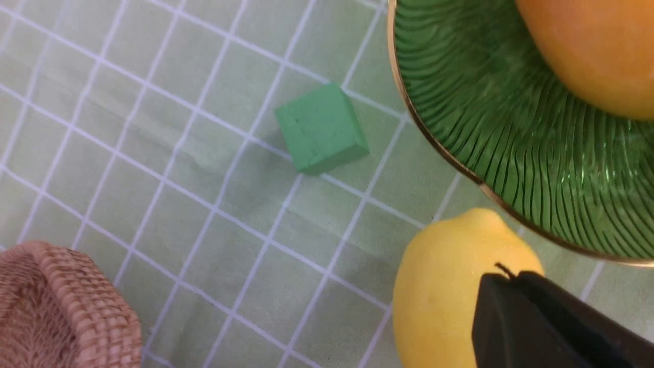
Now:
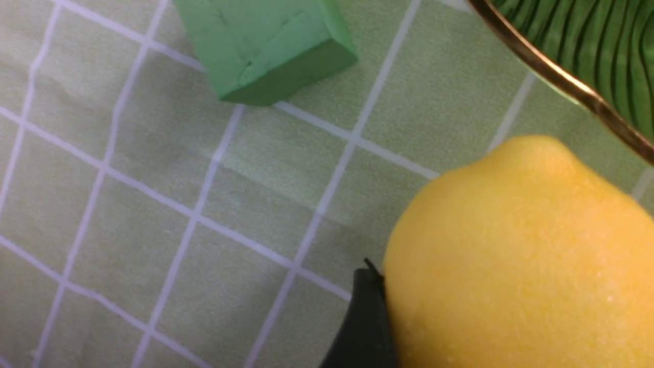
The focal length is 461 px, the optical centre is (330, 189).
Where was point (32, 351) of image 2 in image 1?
[151, 328]
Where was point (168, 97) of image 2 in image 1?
[259, 169]
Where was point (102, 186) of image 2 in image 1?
[211, 220]
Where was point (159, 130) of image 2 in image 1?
[251, 187]
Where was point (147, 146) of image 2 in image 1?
[242, 197]
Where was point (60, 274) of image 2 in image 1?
[177, 276]
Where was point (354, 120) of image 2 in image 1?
[366, 186]
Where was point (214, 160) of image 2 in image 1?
[283, 206]
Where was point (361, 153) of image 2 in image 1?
[369, 205]
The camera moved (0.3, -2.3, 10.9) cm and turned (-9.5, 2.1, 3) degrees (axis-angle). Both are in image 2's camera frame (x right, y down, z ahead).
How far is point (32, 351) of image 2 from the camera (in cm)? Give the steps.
Same point in image 1: (151, 328)
Lens distortion: small
Without the rotation = (151, 328) rotated by (9.5, -2.1, -3) degrees = (144, 259)
Parallax in x = 144 − 32 = 112 px
Pixels from centre = 144 − 330 = -186 px
Depth = (focal length × move right − pixels from centre × move ahead) / parallax = (461 × 0.3 − (-186) × 10.9) / 112 = (138.3 − (-2027.4)) / 112 = 2165.7 / 112 = 19.3 cm
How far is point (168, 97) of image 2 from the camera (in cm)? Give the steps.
Same point in image 1: (259, 169)
Lens distortion: small
Without the rotation = (259, 169) rotated by (9.5, -2.1, -3) degrees = (237, 95)
Parallax in x = 237 − 168 = 69 px
Pixels from centre = 237 − 330 = -93 px
Depth = (focal length × move right − pixels from centre × move ahead) / parallax = (461 × 0.3 − (-93) × 10.9) / 69 = (138.3 − (-1013.7)) / 69 = 1152 / 69 = 16.7 cm
